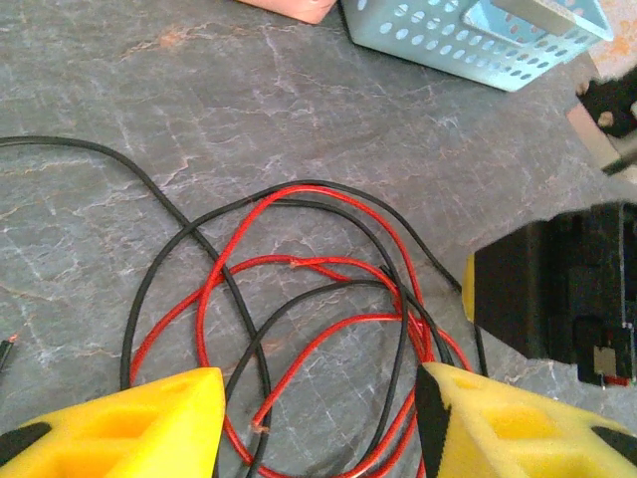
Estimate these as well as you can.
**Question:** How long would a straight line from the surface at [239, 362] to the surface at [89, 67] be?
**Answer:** 0.151 meters

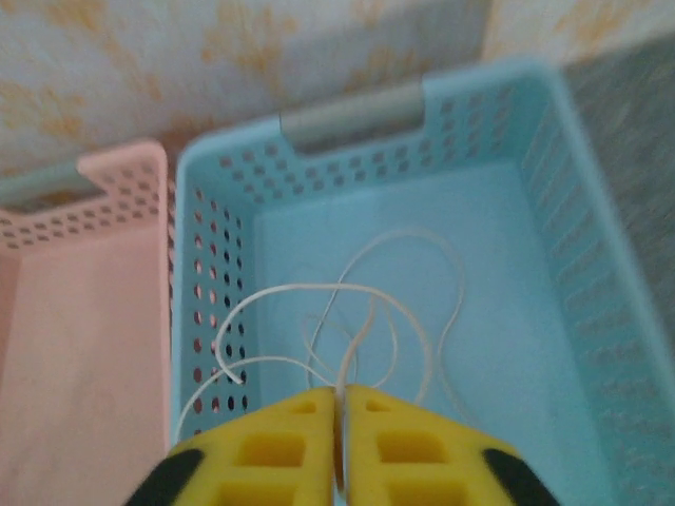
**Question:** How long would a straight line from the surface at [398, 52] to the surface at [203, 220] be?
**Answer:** 0.163 meters

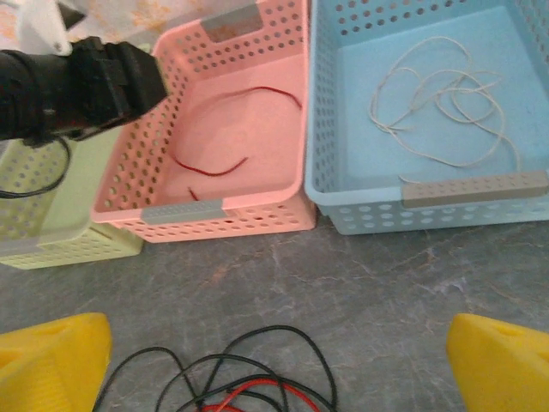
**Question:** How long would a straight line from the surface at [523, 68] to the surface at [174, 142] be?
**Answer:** 0.398 meters

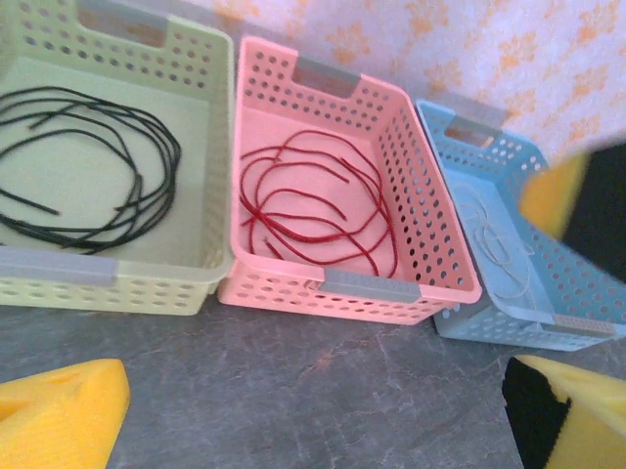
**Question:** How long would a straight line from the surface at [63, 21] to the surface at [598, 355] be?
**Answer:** 0.679 meters

